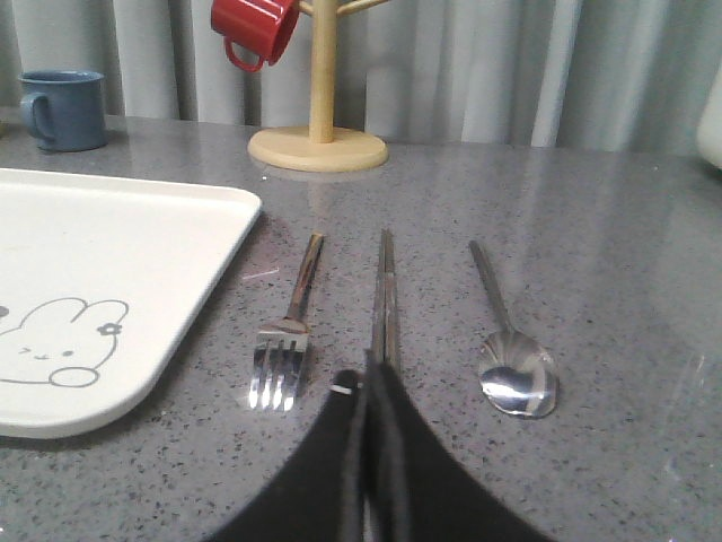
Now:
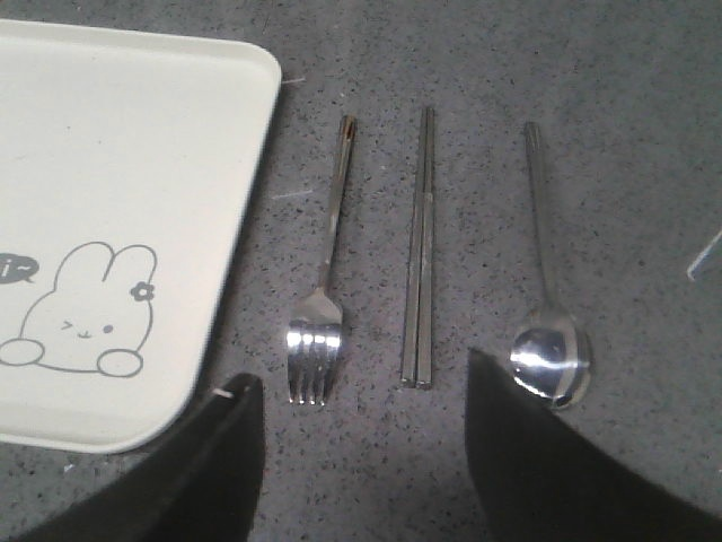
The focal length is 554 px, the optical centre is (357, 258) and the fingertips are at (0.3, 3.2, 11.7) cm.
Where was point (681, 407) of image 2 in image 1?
[655, 416]
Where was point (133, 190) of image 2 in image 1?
[115, 268]
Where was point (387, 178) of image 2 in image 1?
[352, 268]
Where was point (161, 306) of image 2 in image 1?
[126, 338]
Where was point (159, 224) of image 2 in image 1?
[136, 288]
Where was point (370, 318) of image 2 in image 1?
[337, 352]
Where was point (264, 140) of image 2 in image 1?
[241, 241]
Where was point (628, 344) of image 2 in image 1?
[591, 372]
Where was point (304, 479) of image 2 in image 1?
[261, 471]
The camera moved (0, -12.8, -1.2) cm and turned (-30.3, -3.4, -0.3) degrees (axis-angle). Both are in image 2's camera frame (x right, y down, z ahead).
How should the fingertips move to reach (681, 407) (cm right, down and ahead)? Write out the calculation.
Same point in image 1: (655, 416)
Lens distortion: small
Without the rotation = (655, 416) rotated by (30.3, 3.4, 0.3) degrees = (696, 118)
Parallax in y = 118 − 407 = -289 px
Pixels from centre = 118 − 258 = -140 px
Depth = (focal length × move down − pixels from centre × move ahead) / parallax = (554 × (-12.8) − (-140) × (-1.2)) / (-289) = (-7091.2 − 168) / (-289) = -7259.2 / (-289) = 25.1 cm
Right of the camera ≈ 14.5 cm
Down from the camera ≈ 6.7 cm
Offset = (right, down, depth) − fingertips = (14.5, 6.7, 25.1) − (0.3, 3.2, 11.7) = (14.2, 3.5, 13.4) cm
Between the fingers? no
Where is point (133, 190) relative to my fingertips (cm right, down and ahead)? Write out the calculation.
Same point in image 1: (115, 268)
Lens distortion: small
Without the rotation = (115, 268) rotated by (30.3, 3.4, 0.3) degrees = (123, -50)
Parallax in y = -50 − 190 = -240 px
Pixels from centre = -50 − 258 = -308 px
Depth = (focal length × move down − pixels from centre × move ahead) / parallax = (554 × (-12.8) − (-308) × (-1.2)) / (-240) = (-7091.2 − 369.6) / (-240) = -7460.8 / (-240) = 31.1 cm
Right of the camera = (x − centre x) × depth / focal length = (133 − 357) × 31.1 / 554 = -12.6 cm
Down from the camera = (y − centre y) × depth / focal length = (190 − 258) × 31.1 / 554 = -3.8 cm
Offset = (right, down, depth) − fingertips = (-12.6, -3.8, 31.1) − (0.3, 3.2, 11.7) = (-12.9, -7.0, 19.4) cm
Between the fingers? no
